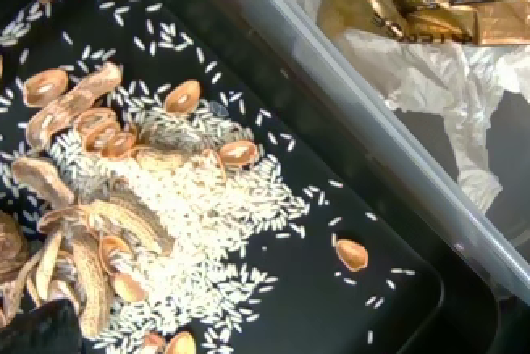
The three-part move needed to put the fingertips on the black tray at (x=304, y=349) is 1.8 centimetres to the left, 14.4 centimetres down and 12.5 centimetres forward.
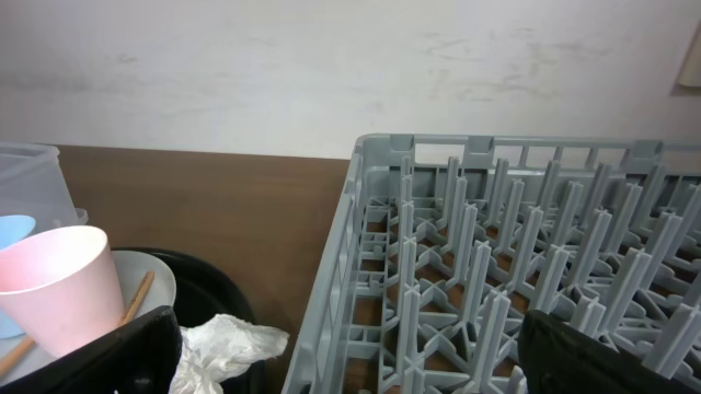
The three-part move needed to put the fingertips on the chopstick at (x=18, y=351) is 26.0 centimetres to the left, 15.6 centimetres down and 12.8 centimetres forward.
